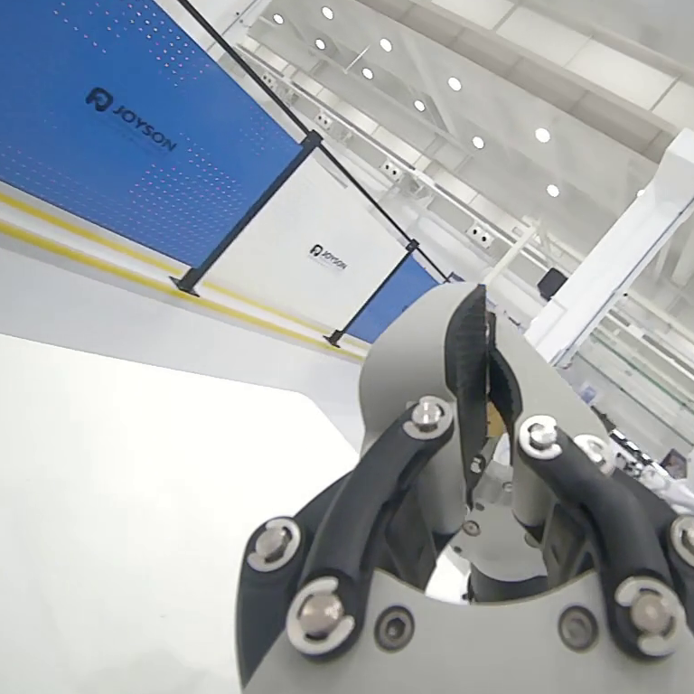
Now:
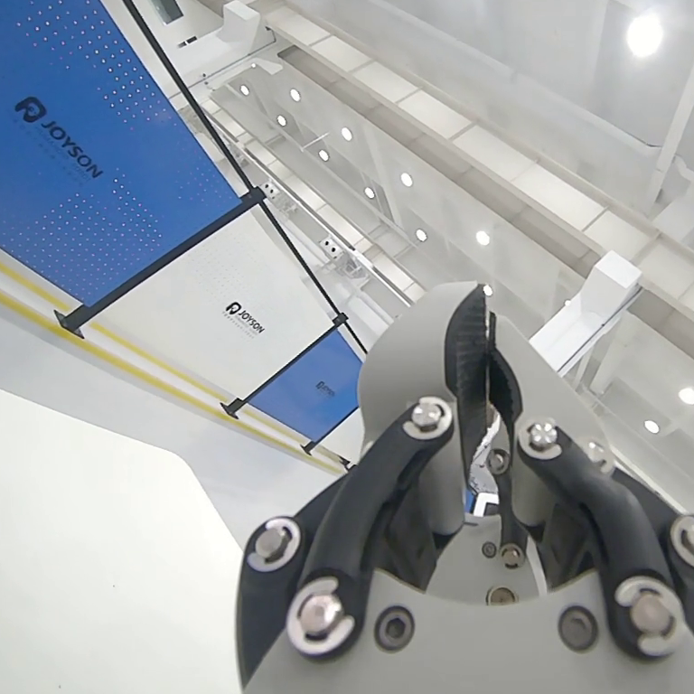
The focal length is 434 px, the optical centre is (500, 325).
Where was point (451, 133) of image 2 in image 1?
[493, 22]
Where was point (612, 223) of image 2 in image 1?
[684, 95]
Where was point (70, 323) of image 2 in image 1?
[185, 285]
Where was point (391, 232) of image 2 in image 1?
[448, 144]
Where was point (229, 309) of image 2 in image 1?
[312, 251]
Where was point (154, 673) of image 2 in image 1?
hidden
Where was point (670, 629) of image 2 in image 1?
on the gripper
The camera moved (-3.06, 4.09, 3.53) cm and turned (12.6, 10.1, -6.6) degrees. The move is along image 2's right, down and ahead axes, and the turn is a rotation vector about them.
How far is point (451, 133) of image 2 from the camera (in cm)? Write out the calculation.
In image 1: (493, 22)
Lens distortion: too large to triangulate
Depth ≈ 593.1 cm
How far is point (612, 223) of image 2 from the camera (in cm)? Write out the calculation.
In image 1: (684, 95)
Lens distortion: small
With the camera's turn undone = (684, 95) rotated by (-12.6, -10.1, 6.6) degrees = (605, 230)
Parallax in x = 605 - 612 = -7 px, too small to triangulate
Depth ≈ 519.8 cm
